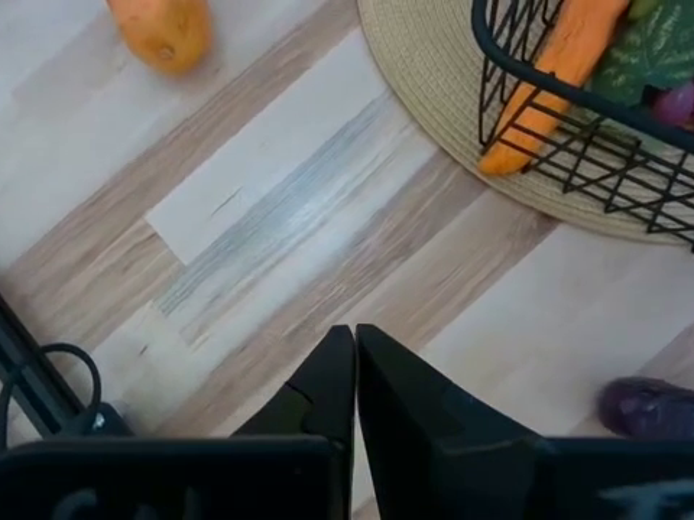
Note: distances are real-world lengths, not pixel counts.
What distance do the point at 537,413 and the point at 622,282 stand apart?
0.294ft

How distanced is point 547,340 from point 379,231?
0.114m

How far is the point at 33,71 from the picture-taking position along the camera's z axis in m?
0.303

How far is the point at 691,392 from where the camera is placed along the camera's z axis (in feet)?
0.819

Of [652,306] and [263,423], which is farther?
[652,306]

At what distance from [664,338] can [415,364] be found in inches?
10.00

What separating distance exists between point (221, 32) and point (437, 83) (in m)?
0.144

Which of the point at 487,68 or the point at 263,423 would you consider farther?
the point at 487,68

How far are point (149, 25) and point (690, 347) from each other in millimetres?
351

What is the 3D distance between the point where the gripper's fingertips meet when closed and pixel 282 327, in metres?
0.177

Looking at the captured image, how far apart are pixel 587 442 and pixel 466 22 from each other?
0.311 m

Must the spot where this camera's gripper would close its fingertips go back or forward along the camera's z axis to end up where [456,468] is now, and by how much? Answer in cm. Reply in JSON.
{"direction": "back", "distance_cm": 5.9}

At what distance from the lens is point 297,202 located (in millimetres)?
289

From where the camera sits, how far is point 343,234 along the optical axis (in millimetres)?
286

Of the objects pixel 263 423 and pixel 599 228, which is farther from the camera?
pixel 599 228

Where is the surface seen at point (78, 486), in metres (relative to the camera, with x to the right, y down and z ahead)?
(-0.021, 0.018, 0.034)

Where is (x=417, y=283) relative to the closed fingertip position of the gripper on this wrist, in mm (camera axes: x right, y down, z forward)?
(40, -6, 172)

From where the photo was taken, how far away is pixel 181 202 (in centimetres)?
29.1

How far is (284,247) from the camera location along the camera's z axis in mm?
286

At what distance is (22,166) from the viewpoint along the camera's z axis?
0.296 meters

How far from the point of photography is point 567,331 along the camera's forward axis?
27.7 cm

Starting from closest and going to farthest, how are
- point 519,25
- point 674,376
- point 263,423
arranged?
1. point 263,423
2. point 674,376
3. point 519,25

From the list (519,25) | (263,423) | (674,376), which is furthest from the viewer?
(519,25)

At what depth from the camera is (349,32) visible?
11.82 inches

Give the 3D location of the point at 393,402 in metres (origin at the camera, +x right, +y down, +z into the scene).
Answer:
(0.007, 0.022, 0.071)

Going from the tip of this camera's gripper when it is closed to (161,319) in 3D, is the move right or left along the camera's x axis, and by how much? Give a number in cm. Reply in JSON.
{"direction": "left", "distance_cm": 11.7}

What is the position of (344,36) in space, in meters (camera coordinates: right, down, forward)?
(-0.002, -0.142, 0.300)
